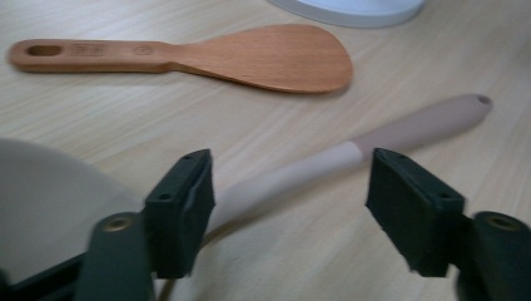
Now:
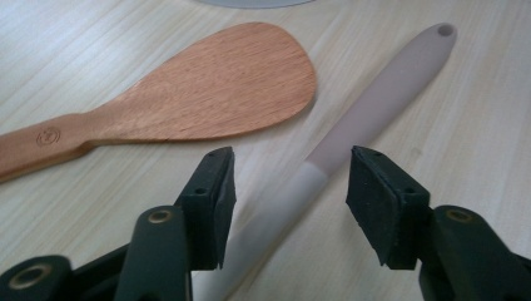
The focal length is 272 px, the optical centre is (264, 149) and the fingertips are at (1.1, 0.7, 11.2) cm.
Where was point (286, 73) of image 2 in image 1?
[330, 63]
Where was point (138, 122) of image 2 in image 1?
[212, 61]
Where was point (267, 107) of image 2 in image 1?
[312, 79]
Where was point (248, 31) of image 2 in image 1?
[308, 30]
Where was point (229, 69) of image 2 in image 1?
[288, 49]
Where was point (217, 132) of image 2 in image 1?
[272, 84]
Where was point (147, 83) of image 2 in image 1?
[224, 40]
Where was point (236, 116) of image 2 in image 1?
[288, 78]
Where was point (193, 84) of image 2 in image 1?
[259, 51]
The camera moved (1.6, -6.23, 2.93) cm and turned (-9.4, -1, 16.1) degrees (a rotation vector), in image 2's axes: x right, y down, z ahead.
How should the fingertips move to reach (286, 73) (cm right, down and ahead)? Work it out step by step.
Same point in image 1: (330, 63)
Lens distortion: small
With the camera's turn undone = (330, 63) rotated by (9.4, 1, -16.1) degrees = (305, -7)
Disparity in y = -7 - 73 = -80 px
Pixels from centre = -7 - 149 = -156 px
Depth = (focal length * move down - pixels from centre * move ahead) / disparity = (272 * (-6.23) - (-156) * 2.93) / (-80) = (-1694.56 - (-457.08)) / (-80) = -1237.48 / (-80) = 15.5 cm
Right of the camera = (x - centre x) * depth / focal length = (286 - 264) * 15.5 / 272 = 1.3 cm
Down from the camera = (y - centre y) * depth / focal length = (73 - 149) * 15.5 / 272 = -4.3 cm
Offset = (right, down, depth) - fingertips = (1.3, -4.3, 15.5) - (1.1, 0.7, 11.2) = (0.2, -5.0, 4.3) cm
Between the fingers? no
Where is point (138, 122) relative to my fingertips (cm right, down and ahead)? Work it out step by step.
Same point in image 1: (212, 61)
Lens distortion: small
With the camera's turn undone = (212, 61) rotated by (9.4, 1, -16.1) degrees = (183, 29)
Disparity in y = 29 - 122 = -93 px
Pixels from centre = 29 - 149 = -120 px
Depth = (focal length * move down - pixels from centre * move ahead) / disparity = (272 * (-6.23) - (-120) * 2.93) / (-93) = (-1694.56 - (-351.6)) / (-93) = -1342.96 / (-93) = 14.4 cm
Right of the camera = (x - centre x) * depth / focal length = (138 - 264) * 14.4 / 272 = -6.7 cm
Down from the camera = (y - centre y) * depth / focal length = (122 - 149) * 14.4 / 272 = -1.4 cm
Offset = (right, down, depth) - fingertips = (-6.7, -1.4, 14.4) - (1.1, 0.7, 11.2) = (-7.8, -2.1, 3.2) cm
Between the fingers? no
